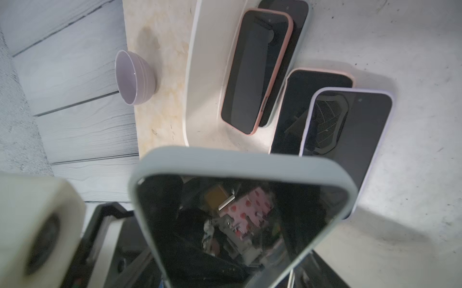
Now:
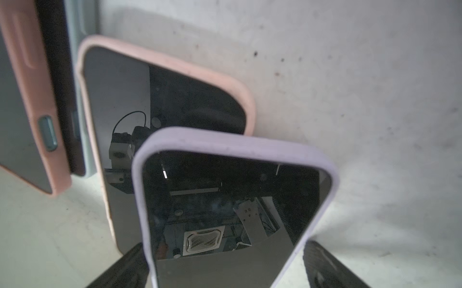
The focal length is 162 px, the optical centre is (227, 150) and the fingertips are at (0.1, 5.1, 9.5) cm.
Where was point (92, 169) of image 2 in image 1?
[272, 118]
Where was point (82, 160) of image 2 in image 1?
[269, 113]
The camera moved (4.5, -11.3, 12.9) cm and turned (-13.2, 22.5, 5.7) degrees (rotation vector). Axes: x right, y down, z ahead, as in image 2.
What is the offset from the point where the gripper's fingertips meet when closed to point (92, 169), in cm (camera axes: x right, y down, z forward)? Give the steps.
Match in image 1: (272, 118)
Lens distortion: small
Without the rotation = (272, 118) rotated by (13.2, -22.5, -5.7) degrees = (202, 76)
Shift in x = 202 - 92 = 110 px
Pixels from centre = 202 - 227 = -25 px
Depth = (focal length · move right - pixels from centre · move ahead) / shift = (162 · 4.5 - (-25) · 12.9) / 110 = (729 - (-322.5)) / 110 = 1051.5 / 110 = 9.6 cm
Right of the camera = (x - centre x) · depth / focal length = (92 - 227) · 9.6 / 162 = -8.0 cm
Down from the camera = (y - centre y) · depth / focal length = (169 - 150) · 9.6 / 162 = 1.1 cm
Offset = (right, down, depth) - fingertips = (-8.0, 1.1, 9.6) - (0.1, 5.1, 9.5) = (-8.1, -4.0, 0.1) cm
Between the fingers? no
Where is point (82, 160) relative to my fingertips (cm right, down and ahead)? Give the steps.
Match in image 1: (269, 113)
Lens distortion: small
Without the rotation = (269, 113) rotated by (13.2, -22.5, -5.7) degrees = (199, 70)
Shift in x = 199 - 82 = 117 px
Pixels from centre = 199 - 227 = -28 px
Depth = (focal length · move right - pixels from centre · move ahead) / shift = (162 · 4.5 - (-28) · 12.9) / 117 = (729 - (-361.2)) / 117 = 1090.2 / 117 = 9.3 cm
Right of the camera = (x - centre x) · depth / focal length = (82 - 227) · 9.3 / 162 = -8.3 cm
Down from the camera = (y - centre y) · depth / focal length = (160 - 150) · 9.3 / 162 = 0.6 cm
Offset = (right, down, depth) - fingertips = (-8.3, 0.6, 9.3) - (0.1, 5.1, 9.5) = (-8.4, -4.5, -0.2) cm
Between the fingers? no
